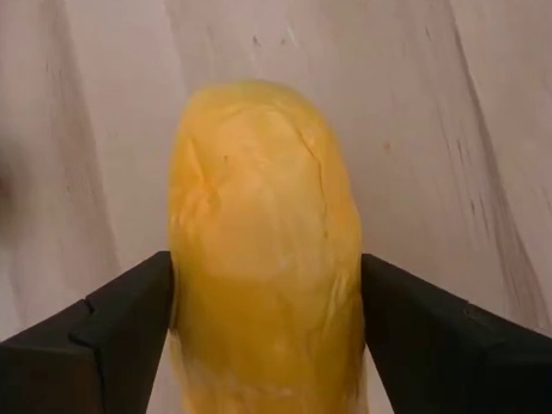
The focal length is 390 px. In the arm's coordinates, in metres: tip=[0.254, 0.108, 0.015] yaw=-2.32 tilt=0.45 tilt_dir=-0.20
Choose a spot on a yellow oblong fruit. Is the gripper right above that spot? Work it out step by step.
Yellow oblong fruit: pixel (267, 324)
Going straight down, the gripper lands at: (271, 267)
Offset right in the image ≈ 0.002 m
Offset up in the image ≈ -0.010 m
Image right, in the arm's axes = (cos(yaw), sin(yaw)) = (cos(-2.32), sin(-2.32)) = (-0.681, -0.732)
Image up, in the arm's axes = (-sin(yaw), cos(yaw)) = (0.732, -0.681)
Move = offset right · image right + offset up · image up = 0.002 · (-0.681, -0.732) + (-0.010) · (0.732, -0.681) = (-0.009, 0.005) m
New position = tip + move = (0.254, 0.108) + (-0.009, 0.005) = (0.245, 0.113) m
Length of the move = √((-0.009)² + 0.005²) = 0.010 m
Lined up (within 0.02 m)? 0.010 < 0.02, so yes
